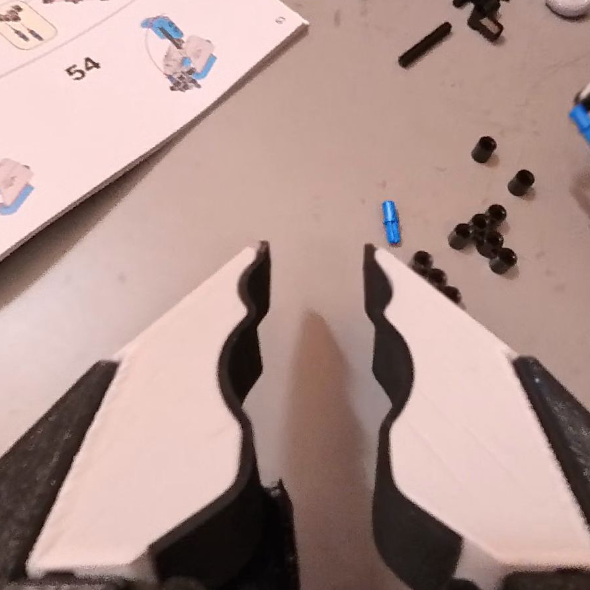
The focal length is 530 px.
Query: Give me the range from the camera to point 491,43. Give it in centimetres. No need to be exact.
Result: 23
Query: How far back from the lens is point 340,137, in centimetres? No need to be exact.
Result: 21
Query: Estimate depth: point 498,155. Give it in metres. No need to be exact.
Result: 0.21
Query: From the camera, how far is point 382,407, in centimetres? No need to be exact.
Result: 18
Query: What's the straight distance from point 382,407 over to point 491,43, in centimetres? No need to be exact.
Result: 17
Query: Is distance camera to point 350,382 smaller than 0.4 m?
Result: yep
